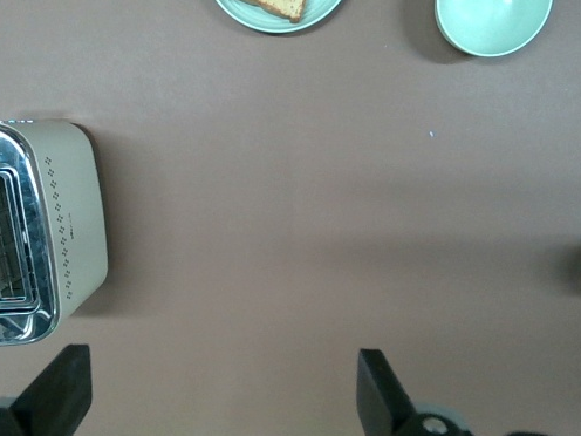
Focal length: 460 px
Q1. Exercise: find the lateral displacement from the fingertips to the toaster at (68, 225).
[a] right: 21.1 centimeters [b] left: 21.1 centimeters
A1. b

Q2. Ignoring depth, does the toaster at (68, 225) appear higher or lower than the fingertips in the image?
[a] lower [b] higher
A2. b

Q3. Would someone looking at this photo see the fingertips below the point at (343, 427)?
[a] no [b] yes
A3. a

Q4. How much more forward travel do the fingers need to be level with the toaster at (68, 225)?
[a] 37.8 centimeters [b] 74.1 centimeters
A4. a

